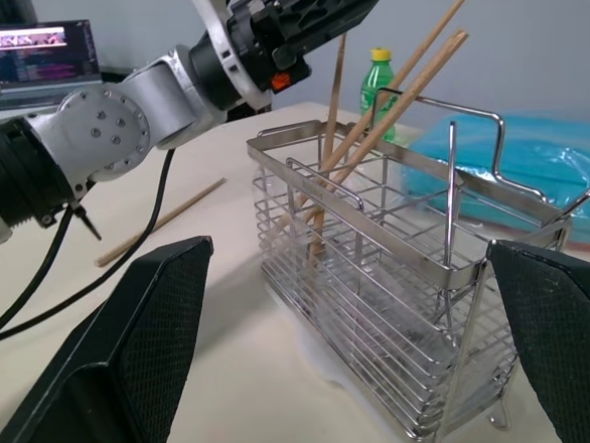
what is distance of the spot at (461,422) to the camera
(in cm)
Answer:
23.4 centimeters.
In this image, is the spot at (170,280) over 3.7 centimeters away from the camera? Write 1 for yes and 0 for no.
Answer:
1
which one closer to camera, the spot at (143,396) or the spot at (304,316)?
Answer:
The spot at (143,396).
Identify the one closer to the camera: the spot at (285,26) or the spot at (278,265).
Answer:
The spot at (285,26).
